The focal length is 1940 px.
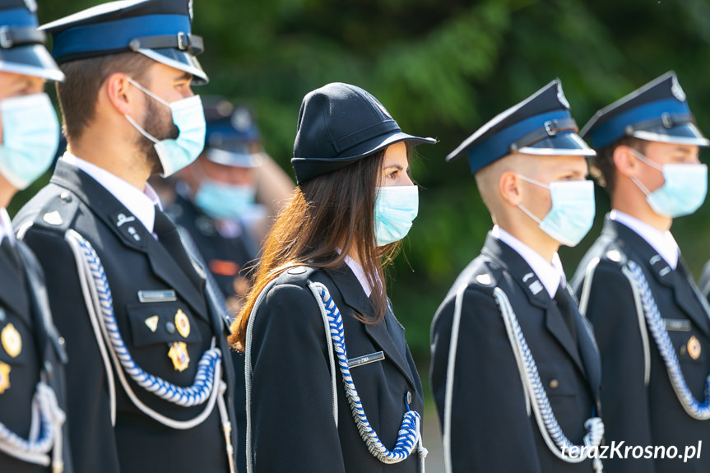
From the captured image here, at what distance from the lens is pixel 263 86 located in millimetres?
17812

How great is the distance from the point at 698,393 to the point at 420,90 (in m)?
9.27

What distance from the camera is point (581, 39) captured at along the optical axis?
63.3 ft

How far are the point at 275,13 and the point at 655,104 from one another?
8.70 metres

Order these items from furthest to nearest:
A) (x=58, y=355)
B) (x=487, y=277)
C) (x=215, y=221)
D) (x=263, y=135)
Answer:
(x=263, y=135)
(x=215, y=221)
(x=487, y=277)
(x=58, y=355)

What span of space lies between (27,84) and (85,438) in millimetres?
1031

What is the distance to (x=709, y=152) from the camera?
22125 mm

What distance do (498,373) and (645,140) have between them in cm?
299

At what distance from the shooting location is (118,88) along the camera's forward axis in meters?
6.24

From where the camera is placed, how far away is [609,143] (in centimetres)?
989

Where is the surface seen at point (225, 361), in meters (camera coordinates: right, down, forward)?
(-0.42, 0.41, 6.32)

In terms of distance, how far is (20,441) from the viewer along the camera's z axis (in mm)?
4629

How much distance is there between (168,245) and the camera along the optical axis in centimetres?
644

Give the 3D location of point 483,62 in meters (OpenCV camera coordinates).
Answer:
(1.19, -1.62, 18.08)

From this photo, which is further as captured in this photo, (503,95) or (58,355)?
(503,95)

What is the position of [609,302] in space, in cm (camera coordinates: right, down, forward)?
(113, 29, 867)

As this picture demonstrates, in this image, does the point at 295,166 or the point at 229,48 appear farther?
the point at 229,48

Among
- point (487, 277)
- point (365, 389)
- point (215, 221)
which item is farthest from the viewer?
point (215, 221)

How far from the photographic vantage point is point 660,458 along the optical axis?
335 inches

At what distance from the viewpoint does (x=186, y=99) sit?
6539 mm

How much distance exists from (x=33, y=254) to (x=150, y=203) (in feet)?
3.28

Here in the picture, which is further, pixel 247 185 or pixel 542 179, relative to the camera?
pixel 247 185

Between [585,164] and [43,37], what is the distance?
3719 millimetres
